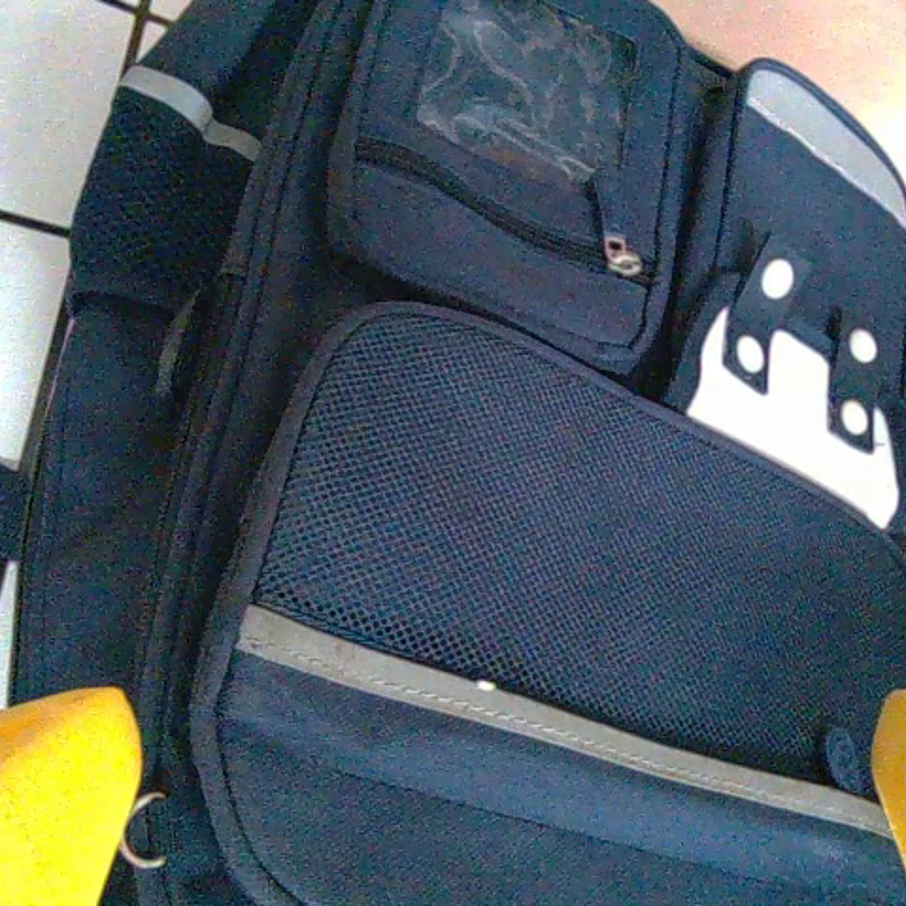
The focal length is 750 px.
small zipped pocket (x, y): x=497, y=189
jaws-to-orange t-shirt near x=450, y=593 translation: Not in the image.
